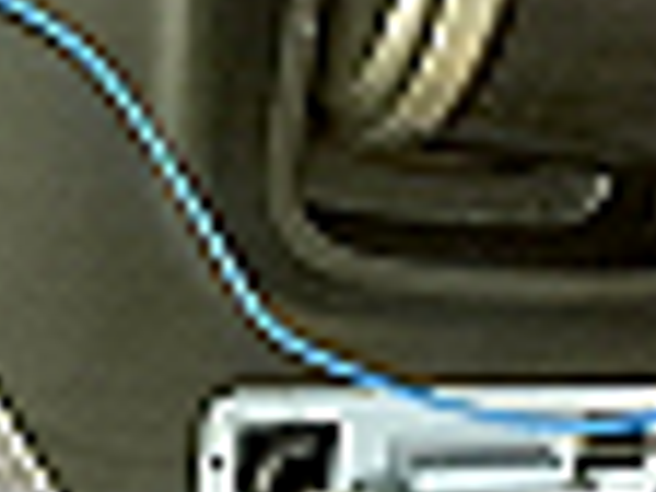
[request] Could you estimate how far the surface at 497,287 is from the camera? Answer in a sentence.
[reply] That's 39.1cm.
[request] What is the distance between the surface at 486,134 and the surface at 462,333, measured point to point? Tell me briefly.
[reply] Just about 10.4cm.
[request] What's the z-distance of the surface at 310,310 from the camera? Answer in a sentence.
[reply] That's 38.3cm.
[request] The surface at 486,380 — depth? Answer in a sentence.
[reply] It's roughly 42.1cm from the lens.
